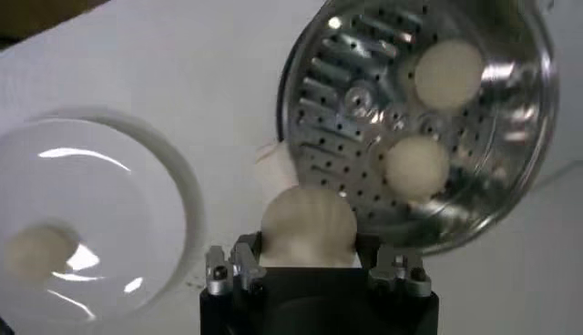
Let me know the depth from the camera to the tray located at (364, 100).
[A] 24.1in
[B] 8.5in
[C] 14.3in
[C]
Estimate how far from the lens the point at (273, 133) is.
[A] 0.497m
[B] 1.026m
[A]
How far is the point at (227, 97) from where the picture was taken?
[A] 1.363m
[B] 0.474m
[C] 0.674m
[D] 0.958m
[B]
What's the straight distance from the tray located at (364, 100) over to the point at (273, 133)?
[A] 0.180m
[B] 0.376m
[A]
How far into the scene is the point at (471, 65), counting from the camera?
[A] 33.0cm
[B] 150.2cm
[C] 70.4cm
[A]
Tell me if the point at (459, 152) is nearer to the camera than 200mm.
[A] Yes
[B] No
[B]
